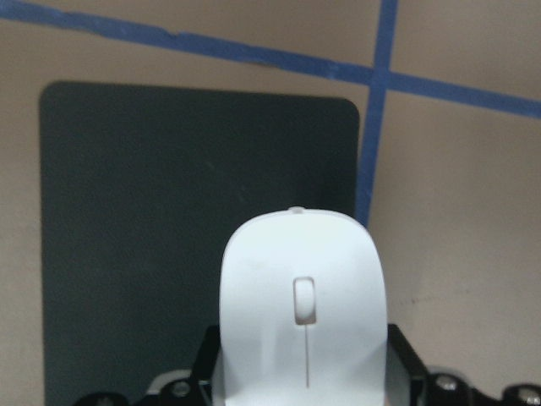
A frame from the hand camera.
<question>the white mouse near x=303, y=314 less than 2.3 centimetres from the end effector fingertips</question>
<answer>No</answer>
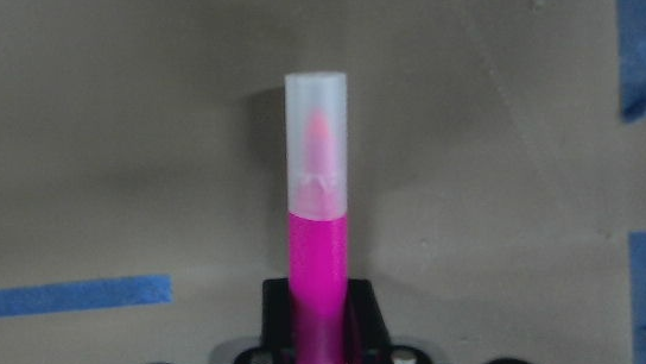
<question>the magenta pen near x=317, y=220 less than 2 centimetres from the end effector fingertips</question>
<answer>No</answer>
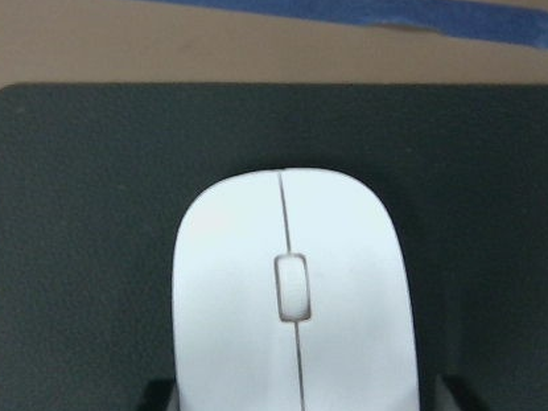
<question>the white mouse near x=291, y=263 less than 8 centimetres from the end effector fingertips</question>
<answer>Yes</answer>
